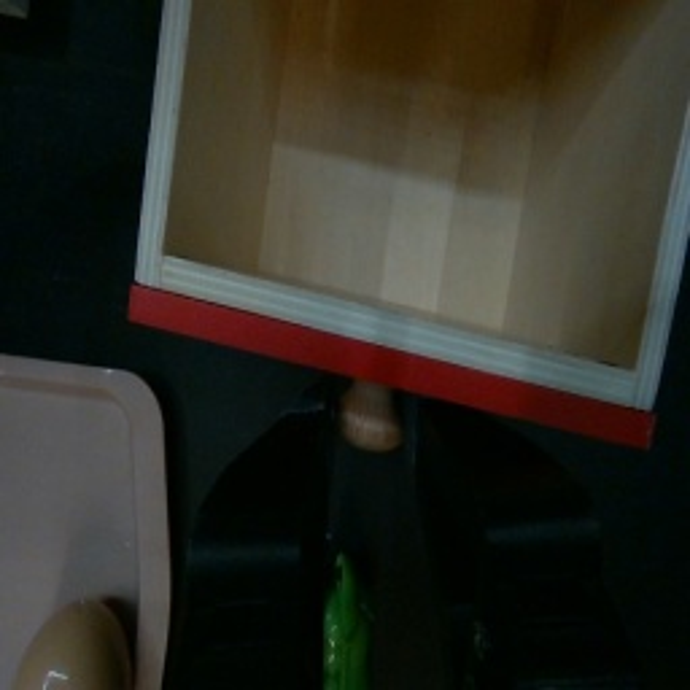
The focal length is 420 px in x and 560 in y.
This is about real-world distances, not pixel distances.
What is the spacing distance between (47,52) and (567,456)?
0.232 m

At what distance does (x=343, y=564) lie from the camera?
157mm

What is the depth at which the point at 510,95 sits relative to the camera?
0.492 feet

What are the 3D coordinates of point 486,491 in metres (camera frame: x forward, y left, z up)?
(0.077, -0.026, -0.020)

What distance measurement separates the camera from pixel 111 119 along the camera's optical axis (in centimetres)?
16.3

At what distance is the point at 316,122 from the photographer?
0.155 metres

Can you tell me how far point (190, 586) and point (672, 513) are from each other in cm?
17.1

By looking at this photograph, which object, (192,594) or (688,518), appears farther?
(688,518)

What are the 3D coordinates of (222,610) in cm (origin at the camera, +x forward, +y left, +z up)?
(7.1, 2.1, -3.3)

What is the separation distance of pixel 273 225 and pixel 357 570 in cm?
10.4

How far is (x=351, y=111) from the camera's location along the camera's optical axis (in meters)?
0.154

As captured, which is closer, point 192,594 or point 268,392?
point 192,594

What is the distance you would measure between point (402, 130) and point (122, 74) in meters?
0.109

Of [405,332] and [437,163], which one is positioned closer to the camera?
[405,332]

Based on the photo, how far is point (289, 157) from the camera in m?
0.156

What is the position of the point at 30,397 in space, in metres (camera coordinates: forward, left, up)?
(0.169, 0.126, -0.015)

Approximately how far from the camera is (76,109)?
0.163 metres

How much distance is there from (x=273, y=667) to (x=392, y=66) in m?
0.146

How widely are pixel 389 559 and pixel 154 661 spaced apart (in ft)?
0.321

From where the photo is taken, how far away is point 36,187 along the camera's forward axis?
6.52 inches

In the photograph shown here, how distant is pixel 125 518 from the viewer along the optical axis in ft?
0.554
